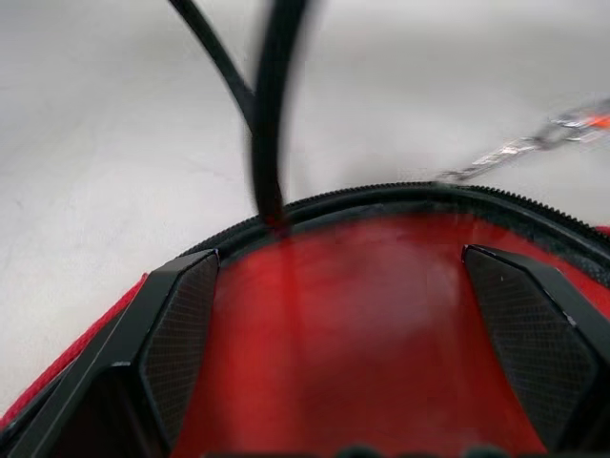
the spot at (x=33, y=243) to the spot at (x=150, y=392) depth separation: 7cm
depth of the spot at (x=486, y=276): 9cm
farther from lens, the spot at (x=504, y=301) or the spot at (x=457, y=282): The spot at (x=457, y=282)
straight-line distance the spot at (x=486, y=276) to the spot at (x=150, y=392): 8cm
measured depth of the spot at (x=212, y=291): 9cm
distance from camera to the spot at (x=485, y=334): 9cm
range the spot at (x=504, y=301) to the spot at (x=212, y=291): 7cm
